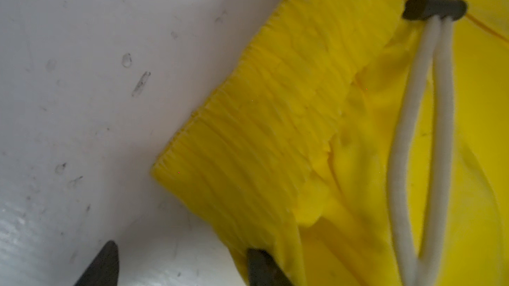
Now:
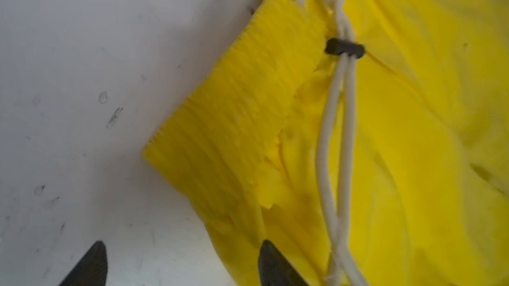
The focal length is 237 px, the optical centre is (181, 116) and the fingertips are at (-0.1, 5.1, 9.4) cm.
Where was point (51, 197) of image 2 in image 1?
[73, 176]
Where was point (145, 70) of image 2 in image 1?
[175, 26]
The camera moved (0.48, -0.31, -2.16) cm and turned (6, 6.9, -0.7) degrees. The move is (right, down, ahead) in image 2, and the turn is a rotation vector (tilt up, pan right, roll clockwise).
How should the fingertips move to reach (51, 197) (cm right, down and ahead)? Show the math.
In image 1: (73, 176)
Lens distortion: small
Without the rotation = (73, 176) rotated by (-6, -6.9, 0.7) degrees = (31, 207)
Parallax in x = 31 − 51 = -20 px
Pixels from centre = 31 − 181 = -150 px
Depth = (focal length × move right − pixels from centre × move ahead) ÷ parallax = (237 × 0.48 − (-150) × (-2.16)) ÷ (-20) = (113.76 − 324) ÷ (-20) = -210.24 ÷ (-20) = 10.5 cm
Right of the camera ≈ -5.8 cm
Down from the camera ≈ 3.4 cm
Offset = (right, down, depth) − fingertips = (-5.8, 3.4, 10.5) − (-0.1, 5.1, 9.4) = (-5.7, -1.7, 1.1) cm
Between the fingers? no
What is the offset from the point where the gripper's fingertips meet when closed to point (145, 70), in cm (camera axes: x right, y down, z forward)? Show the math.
In image 1: (175, 26)
Lens distortion: small
Without the rotation = (175, 26) rotated by (-6, -6.9, 0.7) degrees = (148, 52)
Parallax in y = 52 − 70 = -18 px
Pixels from centre = 52 − 116 = -64 px
Depth = (focal length × move down − pixels from centre × move ahead) ÷ parallax = (237 × (-0.31) − (-64) × (-2.16)) ÷ (-18) = (-73.47 − 138.24) ÷ (-18) = -211.71 ÷ (-18) = 11.8 cm
Right of the camera = (x − centre x) × depth ÷ focal length = (145 − 181) × 11.8 ÷ 237 = -1.8 cm
Down from the camera = (y − centre y) × depth ÷ focal length = (70 − 116) × 11.8 ÷ 237 = -2.3 cm
Offset = (right, down, depth) − fingertips = (-1.8, -2.3, 11.8) − (-0.1, 5.1, 9.4) = (-1.7, -7.4, 2.4) cm
Between the fingers? no
